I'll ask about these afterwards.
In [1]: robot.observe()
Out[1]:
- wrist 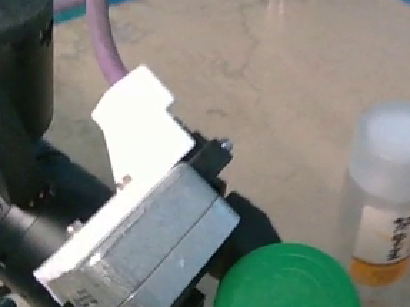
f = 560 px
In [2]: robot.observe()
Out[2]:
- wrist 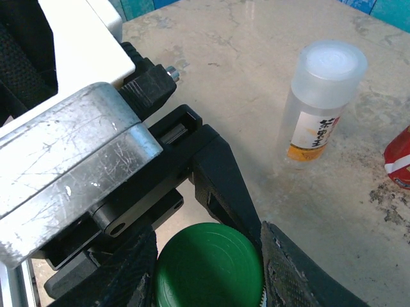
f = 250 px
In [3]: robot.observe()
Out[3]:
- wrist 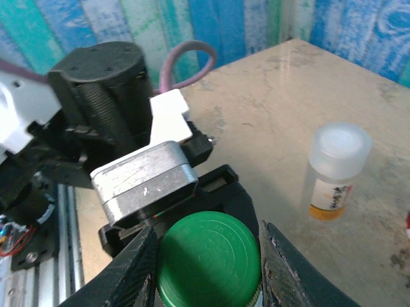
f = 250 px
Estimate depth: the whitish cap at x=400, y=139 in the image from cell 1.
32.5 cm

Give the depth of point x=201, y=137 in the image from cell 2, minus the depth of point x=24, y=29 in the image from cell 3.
-40.1 cm

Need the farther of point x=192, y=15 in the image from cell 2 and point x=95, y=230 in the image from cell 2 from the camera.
point x=192, y=15 in the image from cell 2

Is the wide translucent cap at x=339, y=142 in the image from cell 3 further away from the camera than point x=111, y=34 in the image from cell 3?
nope

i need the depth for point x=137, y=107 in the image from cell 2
7.0 cm

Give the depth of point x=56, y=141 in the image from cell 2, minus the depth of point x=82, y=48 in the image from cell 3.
-13.3 cm

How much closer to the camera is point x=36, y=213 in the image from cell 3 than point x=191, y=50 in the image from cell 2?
6.8 cm

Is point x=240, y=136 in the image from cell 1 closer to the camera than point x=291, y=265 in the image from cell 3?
nope

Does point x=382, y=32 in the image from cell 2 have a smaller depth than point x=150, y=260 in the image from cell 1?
nope

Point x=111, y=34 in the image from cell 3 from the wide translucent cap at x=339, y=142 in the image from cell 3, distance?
56.9 cm

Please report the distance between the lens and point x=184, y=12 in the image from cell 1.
72.5 cm

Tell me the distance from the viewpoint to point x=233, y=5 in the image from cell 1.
73.3 cm

